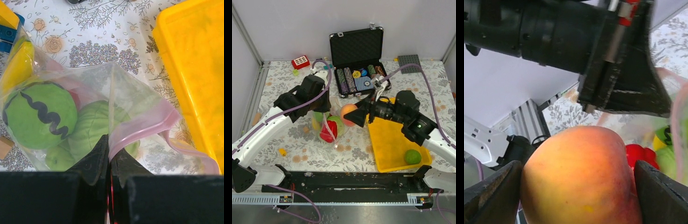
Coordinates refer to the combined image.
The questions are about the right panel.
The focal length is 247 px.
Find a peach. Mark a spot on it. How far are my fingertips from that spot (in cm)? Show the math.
Where the fingertips would meet: pixel (579, 165), depth ~ 14.9 cm
Peach: pixel (578, 189), depth ~ 11.6 cm
Ahead = object depth - fingertip depth = 11.6 - 14.9 = -3.3 cm
Right of the fingertips ~ 0.0 cm
Down from the fingertips ~ 0.7 cm
Distance = sqrt(ahead**2 + right**2 + down**2) = sqrt((-3.3)**2 + 0.0**2 + 0.7**2) = 3.4 cm
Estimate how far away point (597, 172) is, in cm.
11.9
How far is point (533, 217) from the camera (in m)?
0.125
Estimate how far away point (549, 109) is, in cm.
73.3
